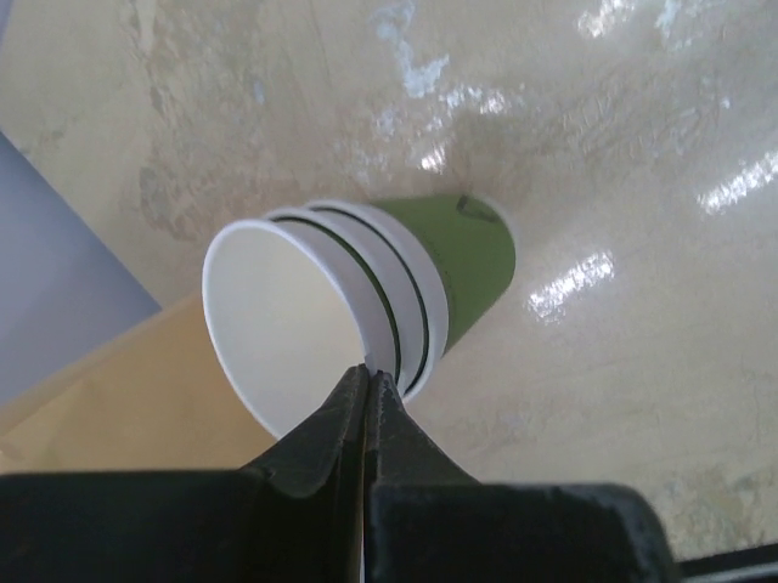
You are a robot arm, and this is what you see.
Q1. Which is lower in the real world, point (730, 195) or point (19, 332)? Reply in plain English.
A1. It's point (730, 195).

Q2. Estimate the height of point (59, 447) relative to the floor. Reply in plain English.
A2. It's 23.7 cm up.

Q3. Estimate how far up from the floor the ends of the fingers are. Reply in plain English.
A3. The drop is 20.2 cm.

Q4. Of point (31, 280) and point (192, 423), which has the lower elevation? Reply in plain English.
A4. It's point (31, 280).

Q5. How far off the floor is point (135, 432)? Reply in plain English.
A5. It's 21.4 cm up.

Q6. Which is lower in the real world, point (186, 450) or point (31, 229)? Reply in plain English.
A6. Point (31, 229) is lower.

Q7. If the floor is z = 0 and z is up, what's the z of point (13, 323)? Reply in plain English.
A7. It's 9.5 cm up.

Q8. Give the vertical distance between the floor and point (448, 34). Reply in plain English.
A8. It's 0.0 cm up.

